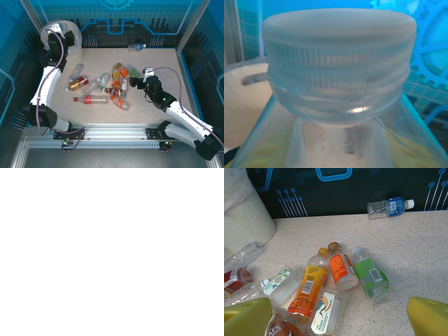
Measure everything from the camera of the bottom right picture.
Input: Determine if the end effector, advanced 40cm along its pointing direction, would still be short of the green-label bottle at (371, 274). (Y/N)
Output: N
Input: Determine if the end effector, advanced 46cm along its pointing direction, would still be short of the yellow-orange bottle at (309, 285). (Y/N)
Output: N
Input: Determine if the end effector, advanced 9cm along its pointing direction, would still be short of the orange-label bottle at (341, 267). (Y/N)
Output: Y
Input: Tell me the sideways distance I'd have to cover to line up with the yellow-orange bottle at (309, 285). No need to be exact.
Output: My estimate is 6cm left.
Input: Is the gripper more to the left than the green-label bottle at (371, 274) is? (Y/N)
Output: Y
